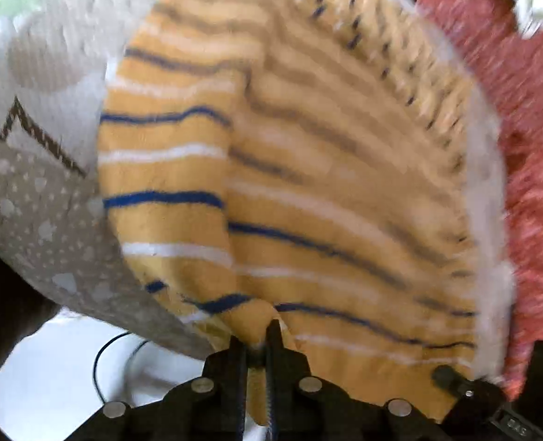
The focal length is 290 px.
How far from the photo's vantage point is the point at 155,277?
107 millimetres

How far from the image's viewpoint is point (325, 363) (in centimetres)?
17.0

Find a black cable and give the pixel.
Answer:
(95, 370)

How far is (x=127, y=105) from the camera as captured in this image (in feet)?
0.39

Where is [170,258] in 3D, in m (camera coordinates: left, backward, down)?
(0.039, -0.105, 0.014)

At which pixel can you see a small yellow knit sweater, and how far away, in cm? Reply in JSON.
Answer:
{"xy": [305, 183], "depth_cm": 18.3}

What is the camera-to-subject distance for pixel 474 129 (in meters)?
0.46

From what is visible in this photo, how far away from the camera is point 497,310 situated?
0.43 metres

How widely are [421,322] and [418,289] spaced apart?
0.03 metres

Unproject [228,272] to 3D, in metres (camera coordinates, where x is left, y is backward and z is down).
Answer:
(0.017, -0.111, 0.021)

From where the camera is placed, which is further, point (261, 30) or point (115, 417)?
point (261, 30)

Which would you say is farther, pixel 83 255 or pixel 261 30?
pixel 261 30

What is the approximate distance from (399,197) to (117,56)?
248mm

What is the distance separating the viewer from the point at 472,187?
1.308 feet

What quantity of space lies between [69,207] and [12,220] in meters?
0.04

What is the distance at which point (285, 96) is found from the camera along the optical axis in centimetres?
18.5

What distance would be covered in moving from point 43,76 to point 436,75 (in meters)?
0.43

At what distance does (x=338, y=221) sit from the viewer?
0.20 meters
